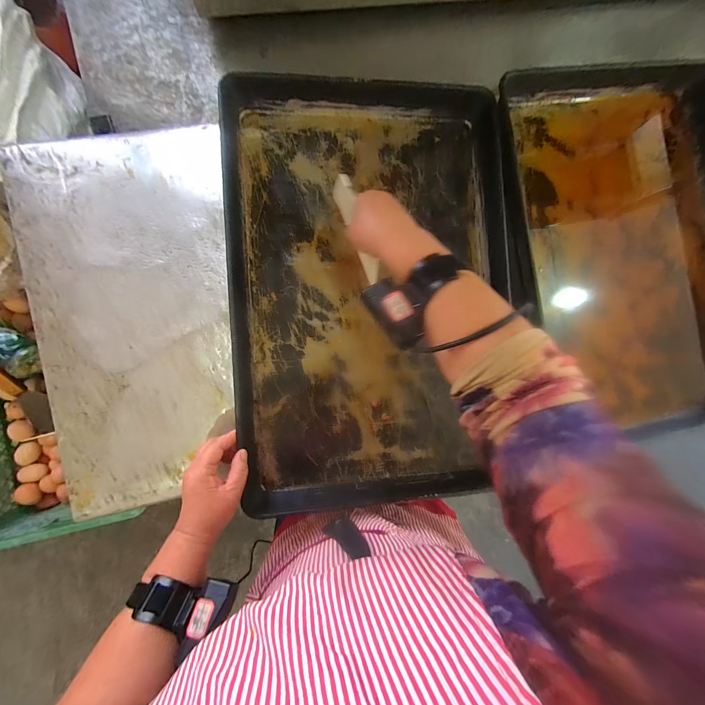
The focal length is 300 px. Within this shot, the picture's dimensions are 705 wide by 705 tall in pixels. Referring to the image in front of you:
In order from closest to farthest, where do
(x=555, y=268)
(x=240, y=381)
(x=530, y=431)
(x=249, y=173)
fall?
(x=530, y=431), (x=240, y=381), (x=249, y=173), (x=555, y=268)

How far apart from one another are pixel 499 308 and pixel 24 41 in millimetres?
842

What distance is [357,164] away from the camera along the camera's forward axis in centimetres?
47.0

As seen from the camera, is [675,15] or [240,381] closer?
[240,381]

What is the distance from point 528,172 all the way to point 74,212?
0.700 meters

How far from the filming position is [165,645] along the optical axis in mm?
287

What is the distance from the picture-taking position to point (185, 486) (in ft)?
1.132

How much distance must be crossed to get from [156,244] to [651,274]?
80.3 cm

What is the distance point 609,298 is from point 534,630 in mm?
558

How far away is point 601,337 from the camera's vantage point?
0.522 metres

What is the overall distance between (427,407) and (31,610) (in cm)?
162.4

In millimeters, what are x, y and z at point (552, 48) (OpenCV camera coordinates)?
(382, -580, 568)

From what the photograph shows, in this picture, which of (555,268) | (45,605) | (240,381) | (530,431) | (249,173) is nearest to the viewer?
(530,431)

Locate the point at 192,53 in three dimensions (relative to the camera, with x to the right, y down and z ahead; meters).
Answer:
(-0.258, -0.482, 0.481)

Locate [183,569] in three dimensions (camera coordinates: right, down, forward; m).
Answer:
(-0.180, 0.232, 0.318)

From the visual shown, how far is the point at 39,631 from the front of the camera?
3.469ft

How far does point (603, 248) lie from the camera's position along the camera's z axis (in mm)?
510

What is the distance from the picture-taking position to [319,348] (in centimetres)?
45.6

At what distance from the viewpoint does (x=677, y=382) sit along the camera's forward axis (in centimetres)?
53.9

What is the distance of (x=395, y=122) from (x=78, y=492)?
0.721 meters

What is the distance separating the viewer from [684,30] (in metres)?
0.616

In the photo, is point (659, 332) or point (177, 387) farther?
point (659, 332)

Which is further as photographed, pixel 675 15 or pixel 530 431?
pixel 675 15
